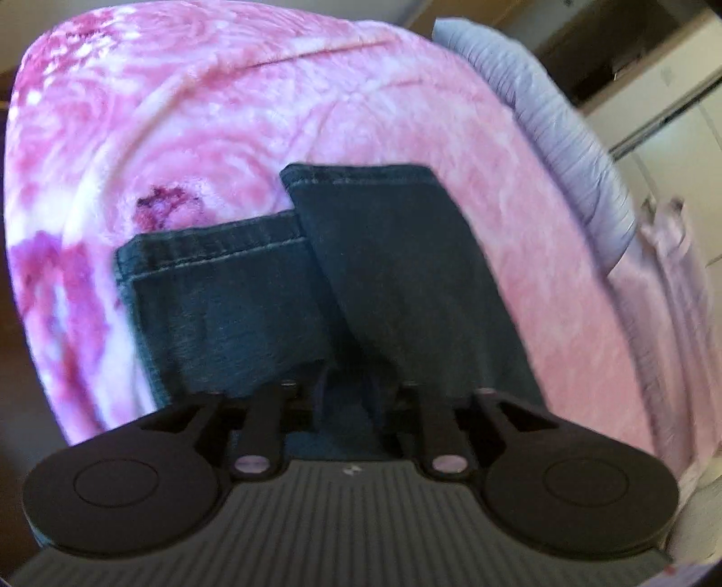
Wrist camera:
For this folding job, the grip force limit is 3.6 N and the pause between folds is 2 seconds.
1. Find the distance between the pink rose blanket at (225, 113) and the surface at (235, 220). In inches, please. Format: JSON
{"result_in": 3.3}
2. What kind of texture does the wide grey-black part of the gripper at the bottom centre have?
Parallel ridges
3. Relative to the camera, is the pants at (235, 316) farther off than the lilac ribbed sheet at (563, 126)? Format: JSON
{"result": false}
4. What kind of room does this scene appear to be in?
It appears to be a bedroom, with the camera looking across a bed.
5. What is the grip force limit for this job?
The grip force limit is 3.6 N.
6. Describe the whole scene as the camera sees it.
A dark pair of pants lies on a pink, floral-patterned cover, with its two leg ends overlapping. Pale lilac bedding is bunched along the right side, and light-coloured cabinet-like panels are in the background. A dark gripper fills the bottom edge of the view.
